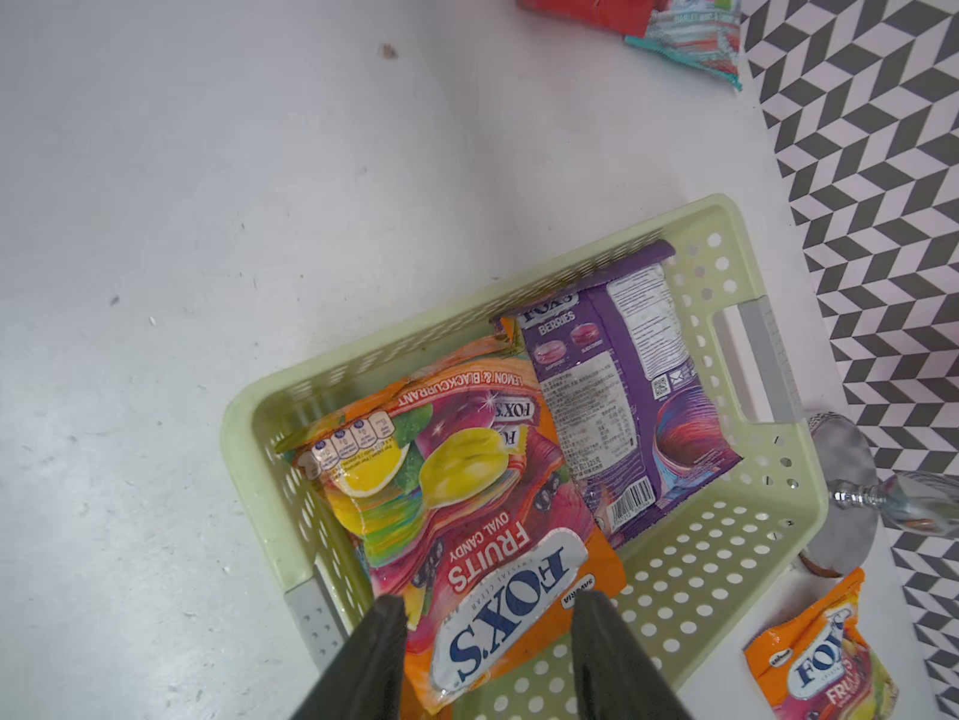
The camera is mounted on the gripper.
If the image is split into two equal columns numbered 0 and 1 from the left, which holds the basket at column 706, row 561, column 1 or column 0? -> column 1
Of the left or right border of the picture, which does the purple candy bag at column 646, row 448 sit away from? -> left
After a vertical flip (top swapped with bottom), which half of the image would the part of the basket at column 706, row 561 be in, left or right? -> right
